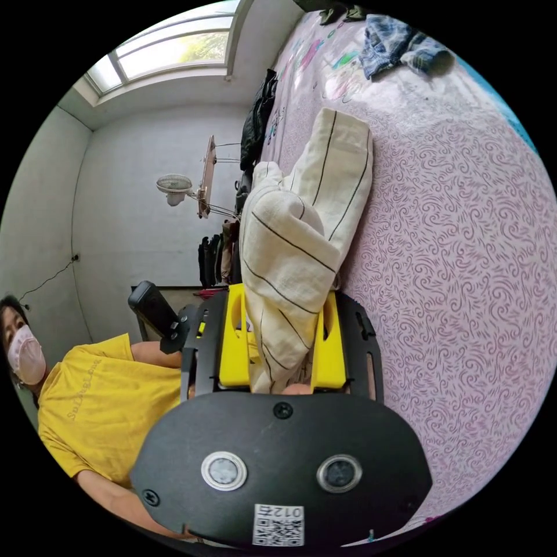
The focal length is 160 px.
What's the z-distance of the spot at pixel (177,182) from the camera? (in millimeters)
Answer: Close to 819 mm.
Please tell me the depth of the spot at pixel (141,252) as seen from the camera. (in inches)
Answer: Roughly 60.0 in.
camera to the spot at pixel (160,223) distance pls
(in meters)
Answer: I'd say 1.515 m.
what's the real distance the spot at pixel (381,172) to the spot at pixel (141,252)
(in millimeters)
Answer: My estimate is 2287 mm.
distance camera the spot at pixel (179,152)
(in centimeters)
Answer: Depth: 133.7 cm.
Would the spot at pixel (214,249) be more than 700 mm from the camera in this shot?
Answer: yep
